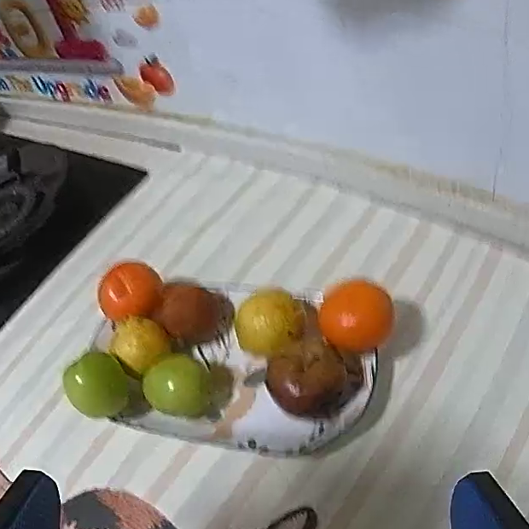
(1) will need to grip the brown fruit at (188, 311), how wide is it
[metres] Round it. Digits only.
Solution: 0.06
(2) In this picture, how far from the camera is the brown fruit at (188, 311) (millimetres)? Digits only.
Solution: 471
